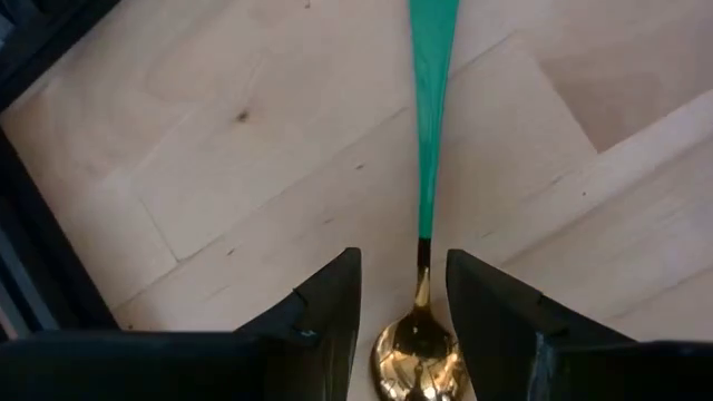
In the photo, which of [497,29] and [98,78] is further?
[98,78]

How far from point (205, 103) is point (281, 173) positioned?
4.3cm

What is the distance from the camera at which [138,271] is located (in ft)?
0.511

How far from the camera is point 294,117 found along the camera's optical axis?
0.452 ft

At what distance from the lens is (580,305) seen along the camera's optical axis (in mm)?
122

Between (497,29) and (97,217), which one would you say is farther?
(97,217)

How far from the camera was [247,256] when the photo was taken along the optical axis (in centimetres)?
14.5

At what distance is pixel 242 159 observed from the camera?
5.63 inches

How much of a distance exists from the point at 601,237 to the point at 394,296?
0.073 metres

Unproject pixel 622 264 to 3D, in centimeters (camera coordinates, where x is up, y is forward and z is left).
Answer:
(-2.0, 11.9, -8.7)

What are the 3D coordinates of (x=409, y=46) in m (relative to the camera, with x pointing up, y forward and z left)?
(0.056, 0.128, -0.018)

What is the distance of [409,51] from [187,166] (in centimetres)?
9.9

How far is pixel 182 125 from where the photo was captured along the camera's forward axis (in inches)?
5.81

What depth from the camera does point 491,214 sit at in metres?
0.126

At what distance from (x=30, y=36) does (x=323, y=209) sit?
13.2 centimetres

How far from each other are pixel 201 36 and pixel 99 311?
0.125m

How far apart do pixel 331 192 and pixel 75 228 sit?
12.1 centimetres

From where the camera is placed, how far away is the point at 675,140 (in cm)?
11.4

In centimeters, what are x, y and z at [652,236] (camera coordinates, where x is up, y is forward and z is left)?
(-1.1, 11.6, -9.6)

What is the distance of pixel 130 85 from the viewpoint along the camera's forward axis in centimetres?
15.1

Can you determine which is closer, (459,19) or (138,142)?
(459,19)
